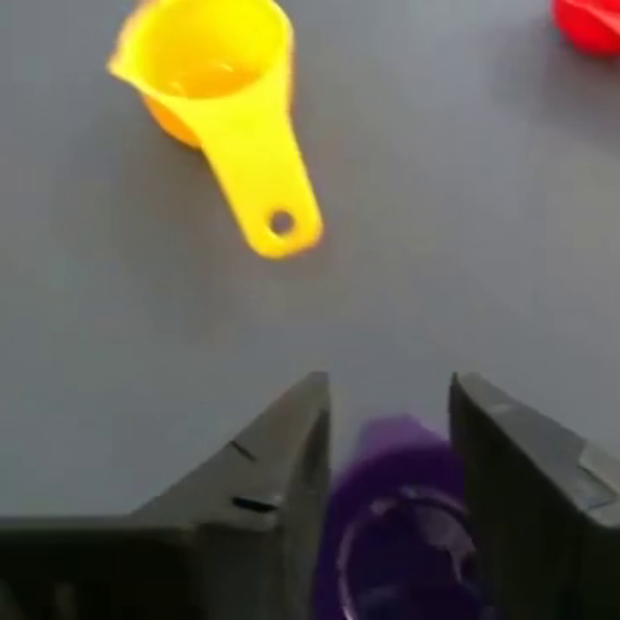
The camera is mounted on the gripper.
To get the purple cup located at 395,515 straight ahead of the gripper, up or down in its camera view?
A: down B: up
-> A
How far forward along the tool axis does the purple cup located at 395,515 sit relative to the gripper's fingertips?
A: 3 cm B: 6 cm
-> B
